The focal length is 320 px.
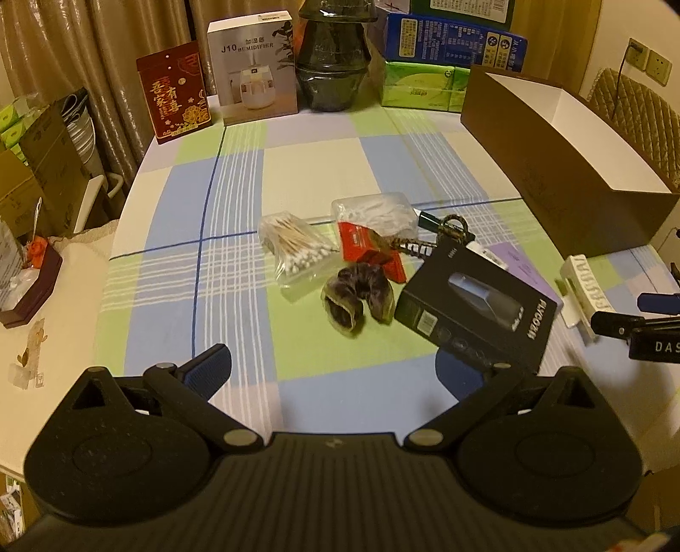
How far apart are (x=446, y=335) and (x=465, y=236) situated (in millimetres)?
118

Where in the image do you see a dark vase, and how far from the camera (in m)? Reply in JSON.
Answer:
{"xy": [332, 68], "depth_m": 0.435}

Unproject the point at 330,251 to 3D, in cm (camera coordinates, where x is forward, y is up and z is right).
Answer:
(30.6, 1.9, -0.4)

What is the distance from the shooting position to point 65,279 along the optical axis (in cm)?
62.9

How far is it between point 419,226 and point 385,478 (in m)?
0.32

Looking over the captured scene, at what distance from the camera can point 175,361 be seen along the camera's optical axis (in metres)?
0.25

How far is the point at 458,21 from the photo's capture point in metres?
0.39

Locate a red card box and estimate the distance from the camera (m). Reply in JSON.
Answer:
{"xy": [177, 91], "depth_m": 0.407}

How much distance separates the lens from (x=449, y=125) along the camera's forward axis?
0.50 metres

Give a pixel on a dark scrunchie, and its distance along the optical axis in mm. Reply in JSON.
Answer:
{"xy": [355, 297], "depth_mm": 247}

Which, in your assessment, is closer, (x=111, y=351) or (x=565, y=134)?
(x=111, y=351)

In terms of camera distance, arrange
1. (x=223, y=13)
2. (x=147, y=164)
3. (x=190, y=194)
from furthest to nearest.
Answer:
(x=223, y=13), (x=147, y=164), (x=190, y=194)

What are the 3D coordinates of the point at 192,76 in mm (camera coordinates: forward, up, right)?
(402, 313, -228)

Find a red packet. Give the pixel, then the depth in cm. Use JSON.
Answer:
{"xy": [368, 251], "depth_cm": 27.5}

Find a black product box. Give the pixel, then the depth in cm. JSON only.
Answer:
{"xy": [476, 316], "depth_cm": 22.2}

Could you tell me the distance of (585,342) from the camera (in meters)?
0.24

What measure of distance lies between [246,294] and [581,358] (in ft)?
1.11

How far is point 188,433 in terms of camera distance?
5.7cm

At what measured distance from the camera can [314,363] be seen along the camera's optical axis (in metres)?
0.25

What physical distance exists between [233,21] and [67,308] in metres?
0.73

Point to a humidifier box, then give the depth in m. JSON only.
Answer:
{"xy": [255, 68], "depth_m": 0.422}

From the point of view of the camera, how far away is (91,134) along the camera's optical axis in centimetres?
98.5

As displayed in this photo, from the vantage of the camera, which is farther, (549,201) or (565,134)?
(565,134)
